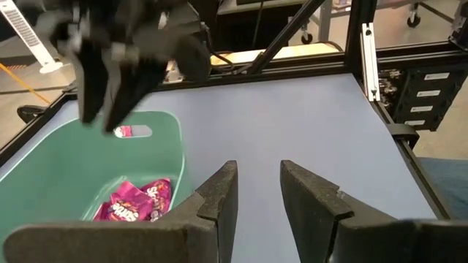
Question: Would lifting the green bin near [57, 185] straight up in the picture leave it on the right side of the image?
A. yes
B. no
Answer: B. no

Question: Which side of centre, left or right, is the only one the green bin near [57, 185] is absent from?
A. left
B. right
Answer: B. right

